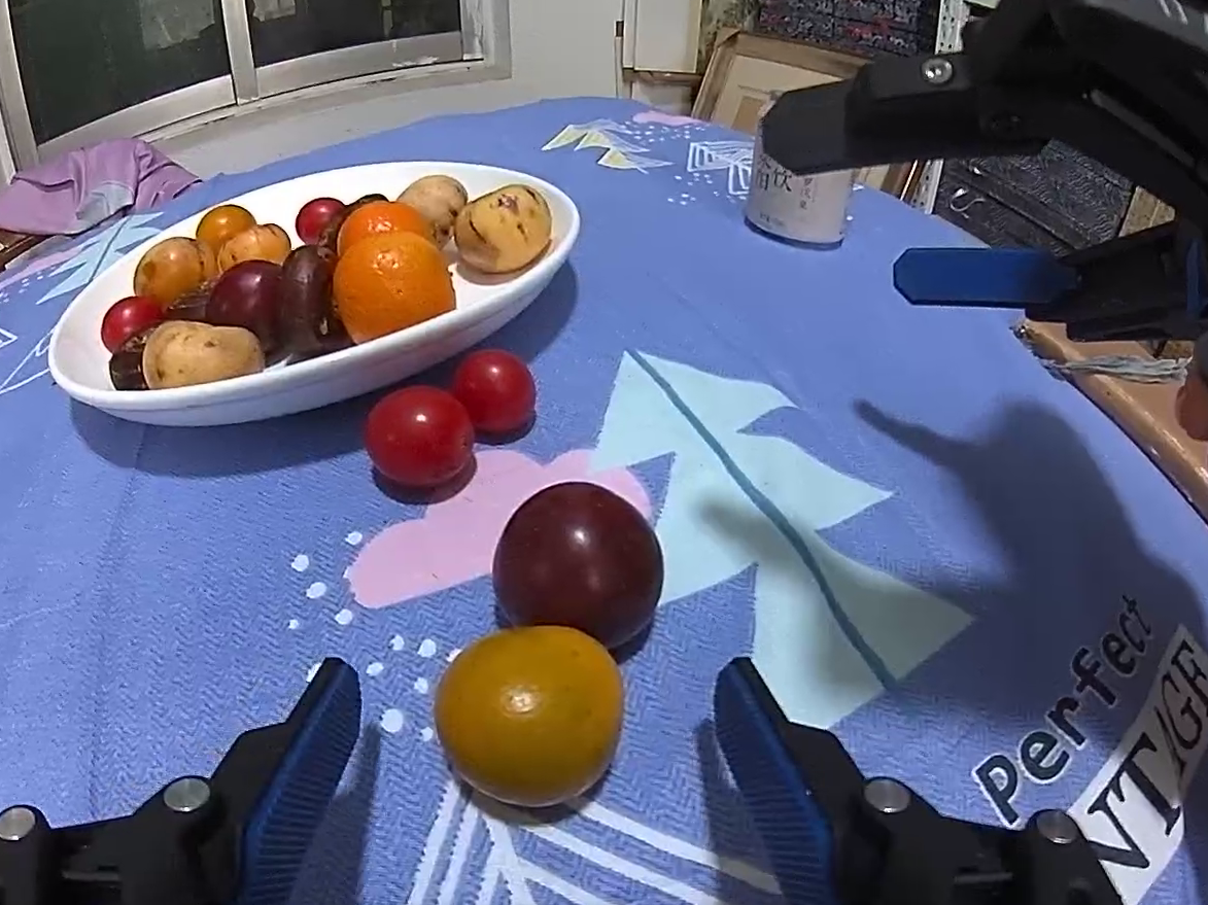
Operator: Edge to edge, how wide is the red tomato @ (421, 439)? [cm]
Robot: 3.2
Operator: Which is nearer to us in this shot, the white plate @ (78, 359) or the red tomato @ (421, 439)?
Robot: red tomato
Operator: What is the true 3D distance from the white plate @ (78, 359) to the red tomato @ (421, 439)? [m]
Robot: 0.183
